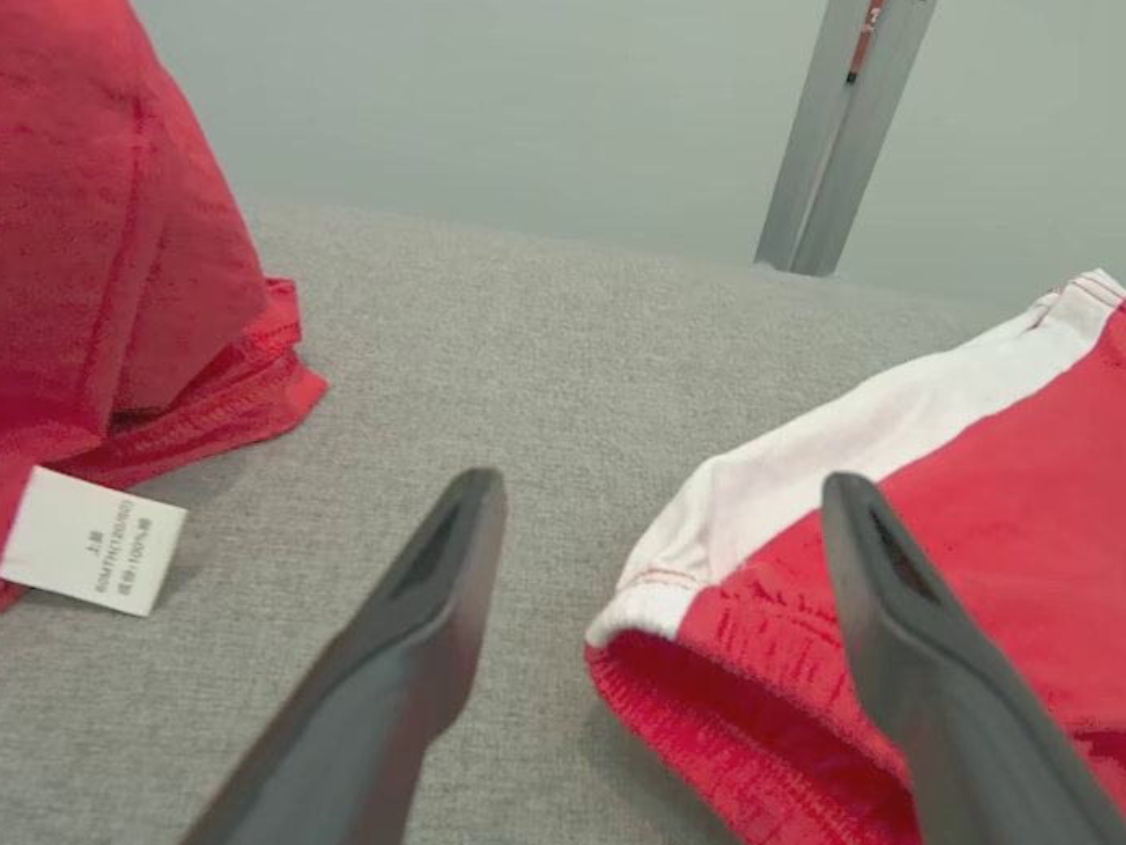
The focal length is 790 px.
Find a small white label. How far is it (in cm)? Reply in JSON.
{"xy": [91, 533], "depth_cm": 17.2}
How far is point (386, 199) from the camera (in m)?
0.66
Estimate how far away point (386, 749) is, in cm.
6.9
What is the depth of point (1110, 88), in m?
0.62
